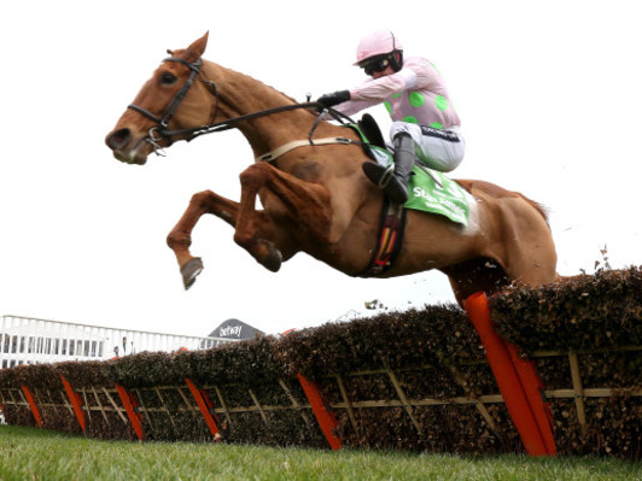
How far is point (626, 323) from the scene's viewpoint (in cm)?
382

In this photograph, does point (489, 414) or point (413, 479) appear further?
point (489, 414)

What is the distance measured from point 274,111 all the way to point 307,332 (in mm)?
2145

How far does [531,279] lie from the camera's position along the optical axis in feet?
18.4

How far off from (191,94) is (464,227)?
2228 millimetres

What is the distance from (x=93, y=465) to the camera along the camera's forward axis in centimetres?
289

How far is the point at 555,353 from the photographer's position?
14.1 ft

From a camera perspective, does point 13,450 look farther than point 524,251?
No

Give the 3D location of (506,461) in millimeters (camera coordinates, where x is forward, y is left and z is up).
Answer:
(4144, -1152, -1373)

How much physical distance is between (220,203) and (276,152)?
1.71 feet

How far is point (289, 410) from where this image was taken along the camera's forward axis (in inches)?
251

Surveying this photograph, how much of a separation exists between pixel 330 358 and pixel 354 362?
0.73 feet

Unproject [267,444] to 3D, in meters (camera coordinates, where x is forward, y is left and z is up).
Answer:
(6.58, 0.53, -2.01)

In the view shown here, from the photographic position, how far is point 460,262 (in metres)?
5.30

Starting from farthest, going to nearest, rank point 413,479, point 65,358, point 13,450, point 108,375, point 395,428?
point 65,358 > point 108,375 > point 395,428 > point 13,450 > point 413,479

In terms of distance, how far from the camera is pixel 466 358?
4758mm

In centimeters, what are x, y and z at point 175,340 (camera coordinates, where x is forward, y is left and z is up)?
(1609, 350, -241)

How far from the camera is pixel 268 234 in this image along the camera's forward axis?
14.2 feet

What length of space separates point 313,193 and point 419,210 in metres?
0.93

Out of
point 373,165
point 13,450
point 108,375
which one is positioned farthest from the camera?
point 108,375

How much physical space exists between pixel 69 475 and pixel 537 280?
424 cm

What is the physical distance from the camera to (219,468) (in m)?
3.06

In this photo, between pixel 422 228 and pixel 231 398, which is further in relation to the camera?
pixel 231 398
